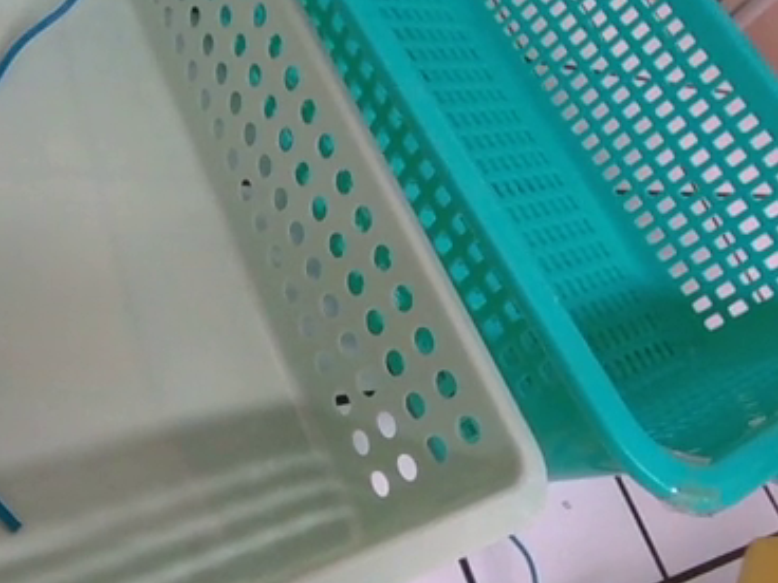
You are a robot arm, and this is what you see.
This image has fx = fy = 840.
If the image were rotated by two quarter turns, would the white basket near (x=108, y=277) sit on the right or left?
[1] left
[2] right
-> [2] right
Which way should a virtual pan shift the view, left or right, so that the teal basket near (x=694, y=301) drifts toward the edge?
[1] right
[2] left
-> [2] left
